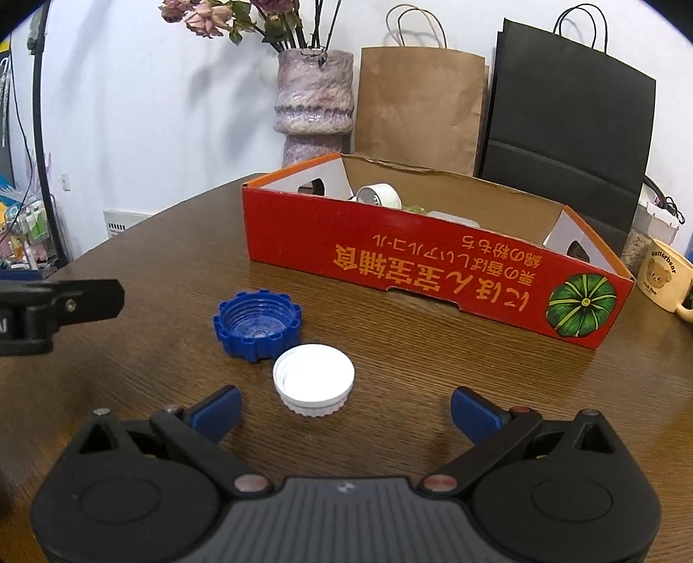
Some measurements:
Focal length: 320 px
Question: How far does pixel (x=412, y=215) lie from the point of view of this shot, in mm?
Answer: Along the camera's viewing axis, pixel (x=412, y=215) is 210 millimeters out.

Question: Work out which of pixel (x=545, y=297) and pixel (x=400, y=296) is closer to the camera.
Answer: Looking at pixel (x=545, y=297) and pixel (x=400, y=296), the camera sits closer to pixel (x=545, y=297).

Question: In terms of distance to the camera, which is greater: pixel (x=580, y=107) or pixel (x=79, y=221)?
Answer: Between pixel (x=79, y=221) and pixel (x=580, y=107), the one that lies farther from the camera is pixel (x=79, y=221).

Question: What's the range from the camera to pixel (x=212, y=267), in mm?
Answer: The range from the camera to pixel (x=212, y=267) is 277 millimeters.

